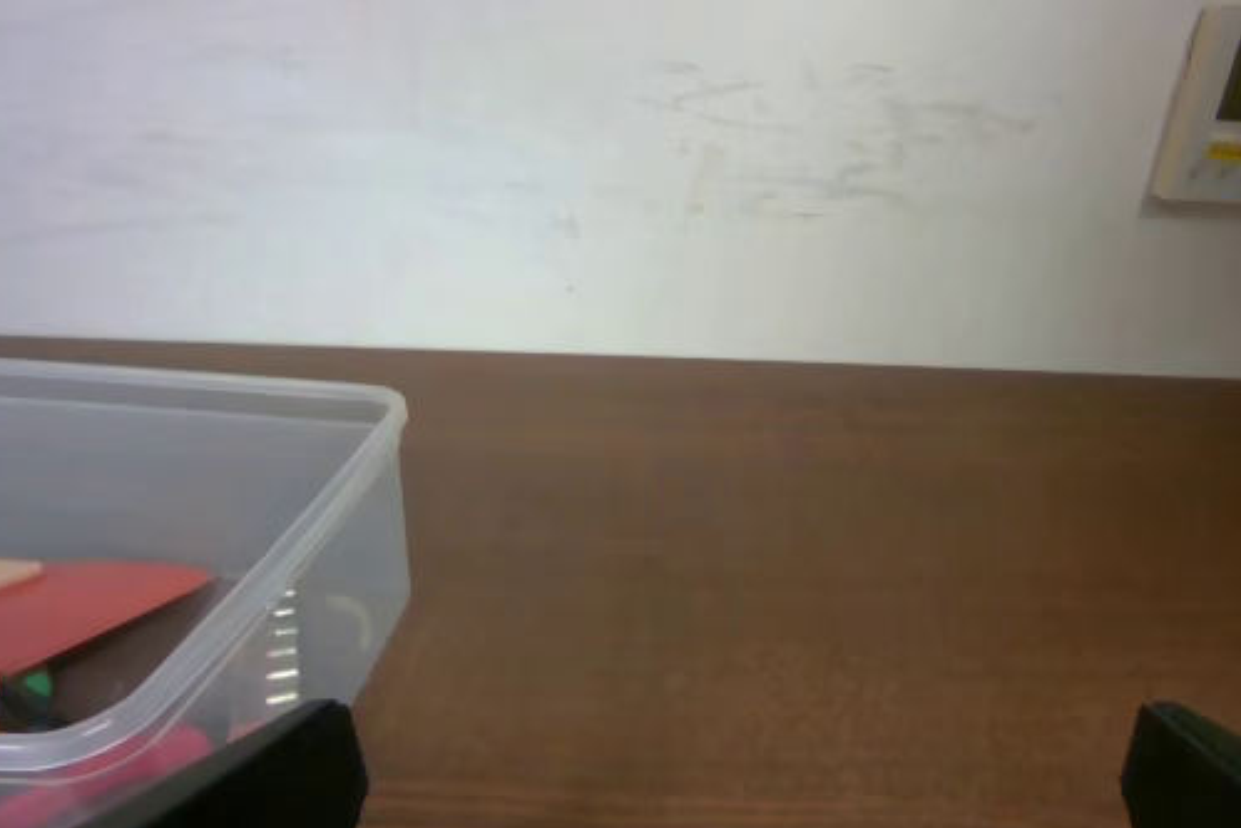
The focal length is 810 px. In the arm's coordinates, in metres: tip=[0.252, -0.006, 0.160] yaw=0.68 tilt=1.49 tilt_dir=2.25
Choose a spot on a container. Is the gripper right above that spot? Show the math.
Container: at (227, 473)
Where the gripper would land: below the image
Gap right in the image: about -0.218 m
Gap up in the image: about 0.233 m
Image right, in the arm's axes = (cos(yaw), sin(yaw)) = (cos(0.68), sin(0.68)) = (0.778, 0.629)
Image up, in the arm's axes = (-sin(yaw), cos(yaw)) = (-0.629, 0.778)
Move = gap right * image right + gap up * image up = -0.218 * (0.778, 0.629) + 0.233 * (-0.629, 0.778) = (-0.316, 0.044) m
New position = tip + move = (0.252, -0.006) + (-0.316, 0.044) = (-0.064, 0.038) m
Length of the move = sqrt((-0.316)^2 + 0.044^2) = 0.319 m
Lined up (within 0.02 m)? 0.319 >= 0.02, so no
